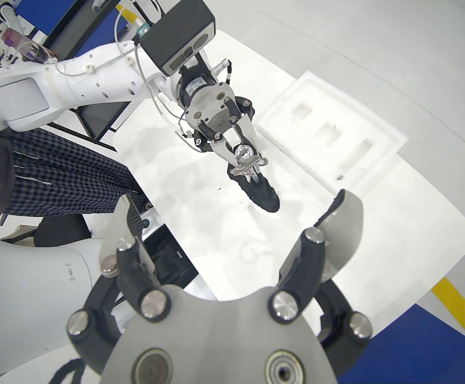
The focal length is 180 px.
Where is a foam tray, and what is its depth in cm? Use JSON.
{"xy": [385, 138], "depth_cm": 38.7}
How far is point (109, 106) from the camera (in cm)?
105.5
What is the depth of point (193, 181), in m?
0.557
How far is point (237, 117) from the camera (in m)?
0.213
